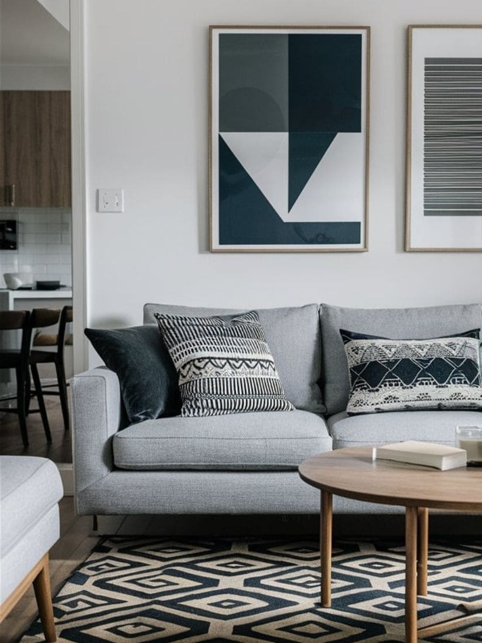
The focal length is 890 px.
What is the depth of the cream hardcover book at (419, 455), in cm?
236.5
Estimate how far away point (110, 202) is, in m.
3.98
